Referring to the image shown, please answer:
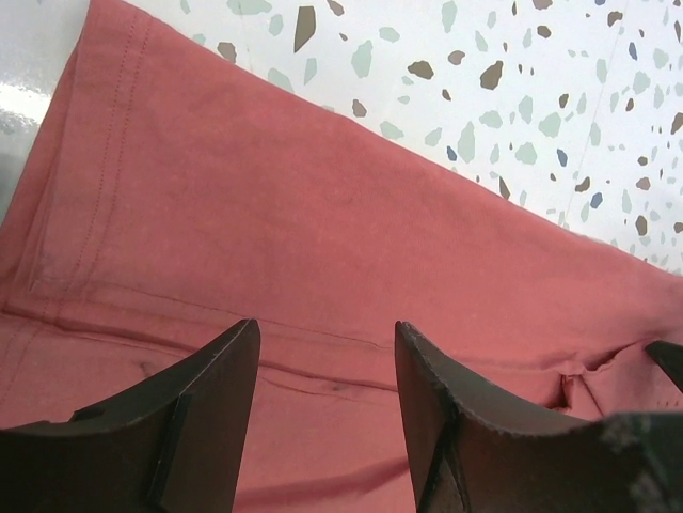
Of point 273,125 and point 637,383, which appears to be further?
point 637,383

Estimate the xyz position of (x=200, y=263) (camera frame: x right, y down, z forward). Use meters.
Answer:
(-0.077, 0.002, 0.215)

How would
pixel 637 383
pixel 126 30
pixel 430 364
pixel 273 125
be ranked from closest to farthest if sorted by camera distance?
pixel 430 364 < pixel 126 30 < pixel 273 125 < pixel 637 383

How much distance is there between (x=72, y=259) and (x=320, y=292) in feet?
0.418

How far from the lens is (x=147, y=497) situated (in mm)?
65

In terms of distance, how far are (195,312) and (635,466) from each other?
21.3cm

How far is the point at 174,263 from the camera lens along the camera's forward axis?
0.209 meters

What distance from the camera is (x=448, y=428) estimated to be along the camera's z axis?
7.4 centimetres

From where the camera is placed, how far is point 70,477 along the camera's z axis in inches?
1.99

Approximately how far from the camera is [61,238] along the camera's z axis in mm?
185

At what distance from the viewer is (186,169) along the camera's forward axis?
20.5 cm

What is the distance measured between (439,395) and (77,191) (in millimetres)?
183

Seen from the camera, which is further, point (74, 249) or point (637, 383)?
point (637, 383)

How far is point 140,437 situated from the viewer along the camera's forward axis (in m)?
0.062

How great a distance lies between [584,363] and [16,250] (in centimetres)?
41.2

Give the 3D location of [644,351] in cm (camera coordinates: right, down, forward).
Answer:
(27.2, 8.4, 37.8)

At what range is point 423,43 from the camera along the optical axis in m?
0.258

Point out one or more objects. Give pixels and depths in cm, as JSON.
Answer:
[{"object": "red cloth", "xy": [320, 214], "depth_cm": 24.1}]
